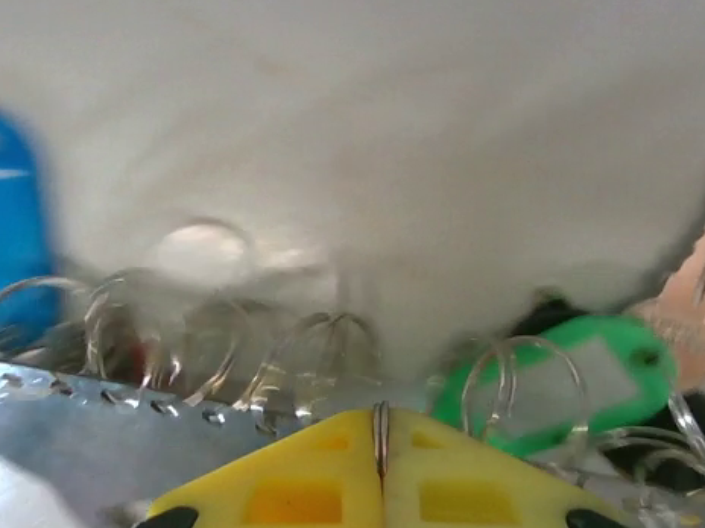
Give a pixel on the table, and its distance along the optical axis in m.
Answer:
(392, 49), 0.091 m

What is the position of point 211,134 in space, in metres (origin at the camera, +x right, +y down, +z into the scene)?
(-0.024, -0.022, 0.103)

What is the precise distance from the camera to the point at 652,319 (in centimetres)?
10.3

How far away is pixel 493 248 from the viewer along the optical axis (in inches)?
4.03

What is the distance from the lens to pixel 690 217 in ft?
0.307

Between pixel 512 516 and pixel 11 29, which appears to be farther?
pixel 11 29

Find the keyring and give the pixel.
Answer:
[60, 433]

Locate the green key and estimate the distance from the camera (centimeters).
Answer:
[575,384], 10.5 centimeters

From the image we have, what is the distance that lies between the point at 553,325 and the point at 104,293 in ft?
0.287

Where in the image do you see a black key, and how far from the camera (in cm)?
[704,427], 10.5 cm

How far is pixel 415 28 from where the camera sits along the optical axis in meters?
0.089

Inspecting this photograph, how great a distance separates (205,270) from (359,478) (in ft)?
0.190

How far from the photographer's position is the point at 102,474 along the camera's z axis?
0.135 m

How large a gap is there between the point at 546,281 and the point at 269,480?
0.058 metres

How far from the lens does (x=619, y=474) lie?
109 millimetres

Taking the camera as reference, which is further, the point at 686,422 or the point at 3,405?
the point at 3,405

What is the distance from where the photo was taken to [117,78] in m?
0.101

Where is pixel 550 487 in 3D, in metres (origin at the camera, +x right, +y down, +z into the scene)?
(0.023, 0.025, 0.068)

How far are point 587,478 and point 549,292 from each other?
0.116 feet

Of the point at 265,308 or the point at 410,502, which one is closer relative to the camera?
the point at 410,502

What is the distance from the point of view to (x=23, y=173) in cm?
11.2
